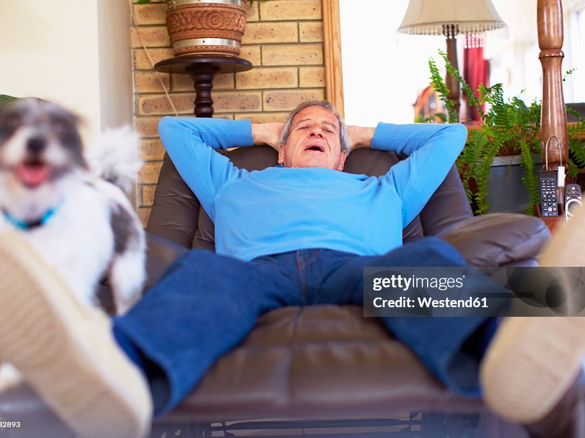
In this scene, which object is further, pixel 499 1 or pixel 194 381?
pixel 499 1

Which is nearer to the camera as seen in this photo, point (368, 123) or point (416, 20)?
point (416, 20)

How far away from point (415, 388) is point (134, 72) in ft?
8.70

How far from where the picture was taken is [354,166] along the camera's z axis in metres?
2.22

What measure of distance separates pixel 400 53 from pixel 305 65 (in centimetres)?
428

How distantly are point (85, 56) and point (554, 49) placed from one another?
1.89 m

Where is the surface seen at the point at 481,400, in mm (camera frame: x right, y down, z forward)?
(302, 289, 1019)

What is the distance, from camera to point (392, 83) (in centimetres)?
716

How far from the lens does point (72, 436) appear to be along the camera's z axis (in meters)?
1.03

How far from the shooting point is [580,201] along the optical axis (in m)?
2.15

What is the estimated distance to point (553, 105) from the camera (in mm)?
2291

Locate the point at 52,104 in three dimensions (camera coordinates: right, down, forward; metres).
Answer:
(-0.31, -0.15, 0.84)

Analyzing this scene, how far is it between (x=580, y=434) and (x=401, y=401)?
329mm

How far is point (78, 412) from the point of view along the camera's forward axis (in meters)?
0.88

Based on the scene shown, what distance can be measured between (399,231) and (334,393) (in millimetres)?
940

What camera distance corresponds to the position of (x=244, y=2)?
2.93m

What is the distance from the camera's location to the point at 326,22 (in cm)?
324

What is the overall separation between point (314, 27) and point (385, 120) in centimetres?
380

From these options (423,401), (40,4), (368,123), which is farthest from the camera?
(368,123)

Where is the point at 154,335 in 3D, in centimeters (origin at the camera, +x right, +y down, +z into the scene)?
(-22, 18, 101)

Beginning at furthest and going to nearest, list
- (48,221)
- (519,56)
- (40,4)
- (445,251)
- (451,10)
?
1. (519,56)
2. (451,10)
3. (40,4)
4. (445,251)
5. (48,221)

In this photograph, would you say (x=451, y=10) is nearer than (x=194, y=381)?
No

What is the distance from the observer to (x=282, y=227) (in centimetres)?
175
